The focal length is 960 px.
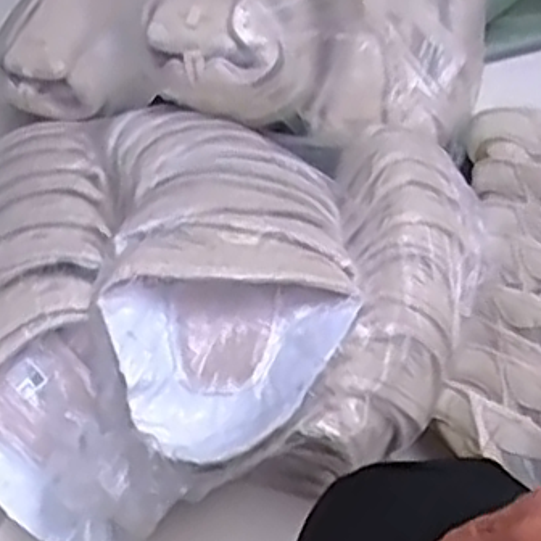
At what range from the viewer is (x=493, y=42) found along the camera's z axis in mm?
1143

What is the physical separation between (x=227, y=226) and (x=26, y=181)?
0.677ft

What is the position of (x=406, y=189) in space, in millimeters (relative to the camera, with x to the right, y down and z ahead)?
(111, -66, 791)

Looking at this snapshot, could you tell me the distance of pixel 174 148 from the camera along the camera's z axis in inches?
31.88

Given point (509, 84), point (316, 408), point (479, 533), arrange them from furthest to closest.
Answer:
point (509, 84), point (316, 408), point (479, 533)

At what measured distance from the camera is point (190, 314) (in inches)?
27.92

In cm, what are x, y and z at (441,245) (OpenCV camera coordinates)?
(13.8, -2.0, 77.8)

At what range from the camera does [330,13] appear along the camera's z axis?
897 mm

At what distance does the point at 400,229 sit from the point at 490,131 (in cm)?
21.5

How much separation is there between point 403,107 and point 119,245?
1.023 ft

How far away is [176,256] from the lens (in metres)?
0.704

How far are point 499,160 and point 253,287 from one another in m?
0.314

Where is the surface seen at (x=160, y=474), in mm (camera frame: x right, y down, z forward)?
(-75, 139, 651)

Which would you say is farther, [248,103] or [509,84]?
[509,84]

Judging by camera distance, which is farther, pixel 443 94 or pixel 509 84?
pixel 509 84

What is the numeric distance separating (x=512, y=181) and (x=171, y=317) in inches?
13.98

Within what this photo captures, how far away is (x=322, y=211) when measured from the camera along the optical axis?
787 millimetres

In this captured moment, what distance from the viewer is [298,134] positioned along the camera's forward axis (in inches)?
35.88

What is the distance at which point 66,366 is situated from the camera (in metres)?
0.759

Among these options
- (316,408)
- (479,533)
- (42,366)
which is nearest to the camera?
(479,533)

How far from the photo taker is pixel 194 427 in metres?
0.684

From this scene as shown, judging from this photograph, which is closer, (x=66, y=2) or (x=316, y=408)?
(x=316, y=408)

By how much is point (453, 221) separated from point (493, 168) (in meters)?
0.124
